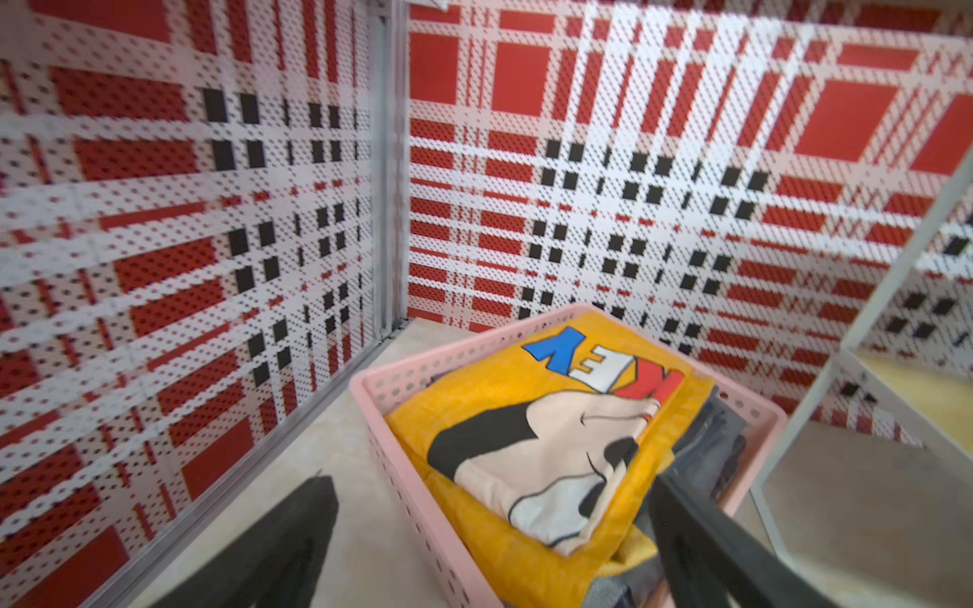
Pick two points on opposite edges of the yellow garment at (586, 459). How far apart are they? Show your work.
True span ≈ 20.3 cm
Opposite edges: (513, 345), (649, 557)
Span in pixels = √((649 − 513)² + (557 − 345)²) = 252 px
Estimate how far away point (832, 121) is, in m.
0.375
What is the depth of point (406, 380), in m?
0.331
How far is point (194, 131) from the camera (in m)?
0.253
